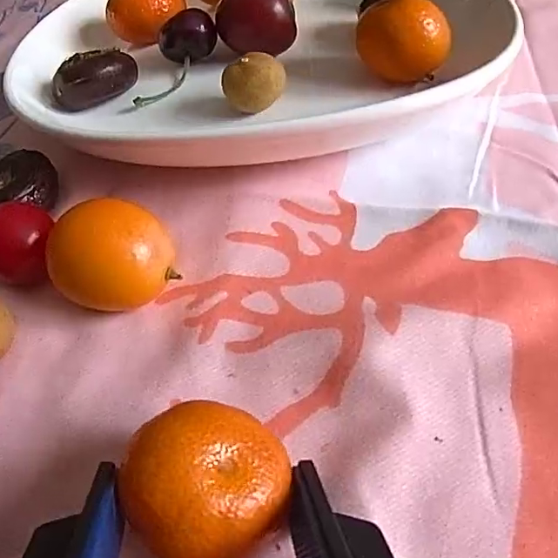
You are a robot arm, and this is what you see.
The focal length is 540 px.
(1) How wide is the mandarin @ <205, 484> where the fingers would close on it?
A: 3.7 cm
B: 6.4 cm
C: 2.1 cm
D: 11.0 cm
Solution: A: 3.7 cm
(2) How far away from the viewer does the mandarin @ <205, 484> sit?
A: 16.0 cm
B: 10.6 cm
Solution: B: 10.6 cm
